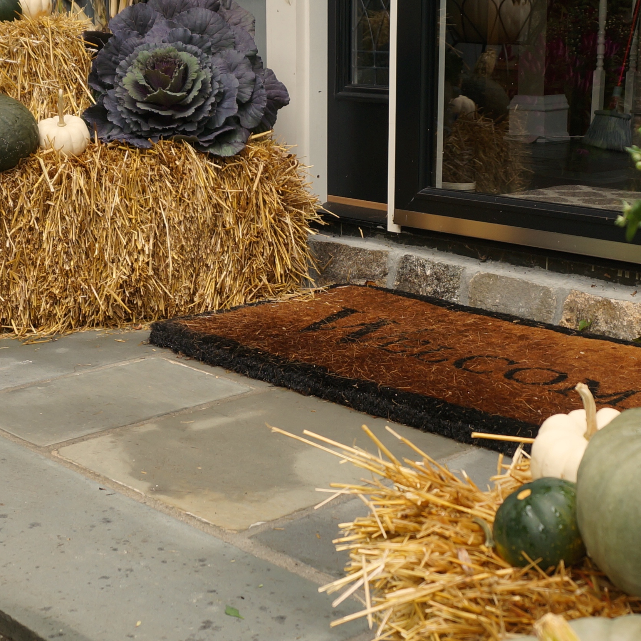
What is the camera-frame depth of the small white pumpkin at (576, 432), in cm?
141.3
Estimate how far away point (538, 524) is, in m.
1.260
